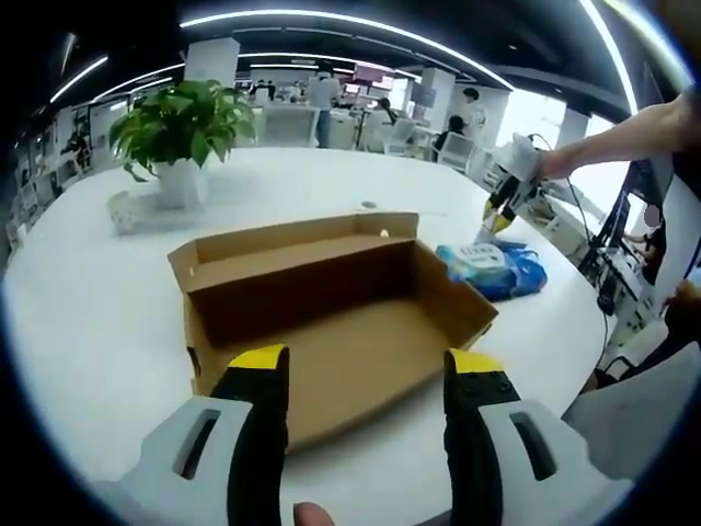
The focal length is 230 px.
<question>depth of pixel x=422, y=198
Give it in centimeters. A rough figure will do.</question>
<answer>About 69 centimeters</answer>
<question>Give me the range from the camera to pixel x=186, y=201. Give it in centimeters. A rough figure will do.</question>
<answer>About 43 centimeters</answer>
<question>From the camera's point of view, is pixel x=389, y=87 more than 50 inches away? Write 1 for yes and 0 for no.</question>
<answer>1</answer>
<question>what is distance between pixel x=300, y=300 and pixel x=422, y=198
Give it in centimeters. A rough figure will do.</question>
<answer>About 55 centimeters</answer>
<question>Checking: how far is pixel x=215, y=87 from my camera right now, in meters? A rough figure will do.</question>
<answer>About 0.33 meters</answer>
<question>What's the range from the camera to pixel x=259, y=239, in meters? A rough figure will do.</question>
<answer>About 0.34 meters</answer>
